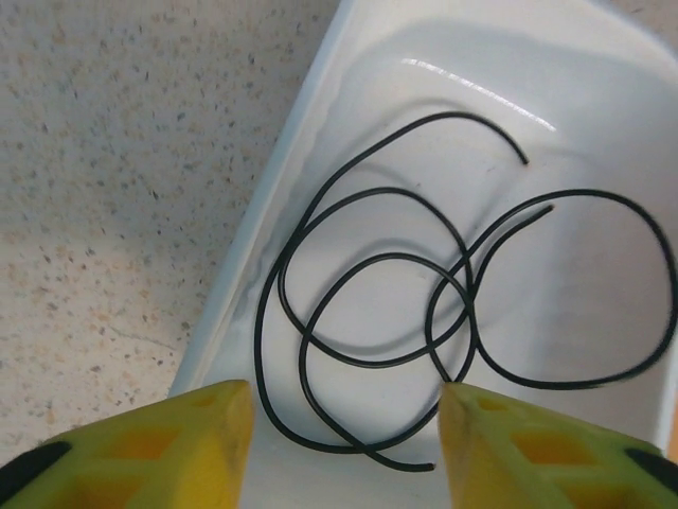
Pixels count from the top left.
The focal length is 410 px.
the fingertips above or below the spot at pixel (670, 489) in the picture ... above
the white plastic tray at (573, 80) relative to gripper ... 4.3 inches to the right / 2.3 inches up / 5.9 inches forward
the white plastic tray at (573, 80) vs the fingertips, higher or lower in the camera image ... higher
